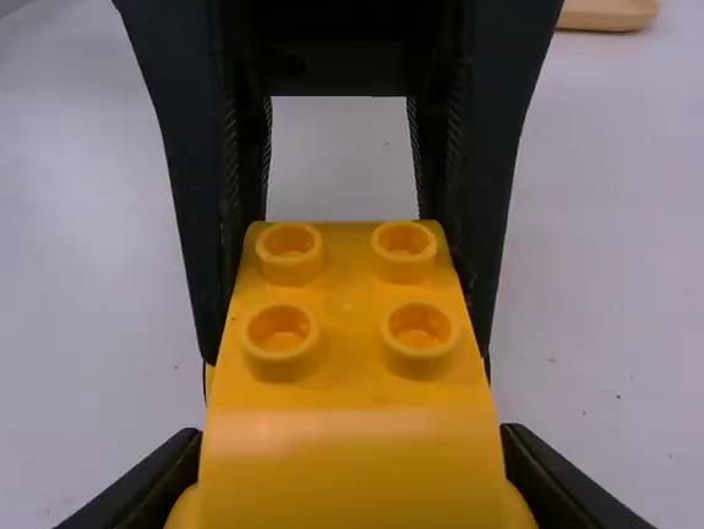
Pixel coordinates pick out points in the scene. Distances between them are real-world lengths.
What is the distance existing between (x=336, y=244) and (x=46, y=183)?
0.566 ft

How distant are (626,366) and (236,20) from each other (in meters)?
0.128

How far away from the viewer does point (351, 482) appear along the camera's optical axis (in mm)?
55

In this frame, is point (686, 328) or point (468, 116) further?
point (686, 328)

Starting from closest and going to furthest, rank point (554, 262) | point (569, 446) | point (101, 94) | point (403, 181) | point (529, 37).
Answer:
1. point (529, 37)
2. point (569, 446)
3. point (554, 262)
4. point (403, 181)
5. point (101, 94)

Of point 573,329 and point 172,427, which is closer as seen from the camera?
point 172,427

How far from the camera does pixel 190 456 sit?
0.077 metres

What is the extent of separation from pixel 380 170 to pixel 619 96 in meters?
0.159

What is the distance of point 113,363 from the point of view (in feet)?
0.427

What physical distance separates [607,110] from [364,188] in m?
0.151

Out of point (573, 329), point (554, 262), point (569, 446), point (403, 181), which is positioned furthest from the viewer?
point (403, 181)

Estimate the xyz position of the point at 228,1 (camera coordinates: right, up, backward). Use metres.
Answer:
(-0.018, 0.039, -0.071)

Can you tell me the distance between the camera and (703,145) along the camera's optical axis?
8.88 inches

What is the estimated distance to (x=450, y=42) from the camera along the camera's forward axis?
0.265 ft

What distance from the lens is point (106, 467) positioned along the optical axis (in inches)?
4.26

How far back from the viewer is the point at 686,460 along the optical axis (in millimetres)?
110

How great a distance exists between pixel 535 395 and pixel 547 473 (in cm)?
5.8

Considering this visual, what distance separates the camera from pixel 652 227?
0.583 ft

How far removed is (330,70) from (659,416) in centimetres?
12.1

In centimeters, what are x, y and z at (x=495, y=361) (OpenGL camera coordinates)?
(4.0, -2.7, -13.2)

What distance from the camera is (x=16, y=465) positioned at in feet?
0.356

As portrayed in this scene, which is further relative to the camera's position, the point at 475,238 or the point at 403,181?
the point at 403,181

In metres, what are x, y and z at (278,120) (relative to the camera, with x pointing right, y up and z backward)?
(-0.037, 0.072, -0.240)
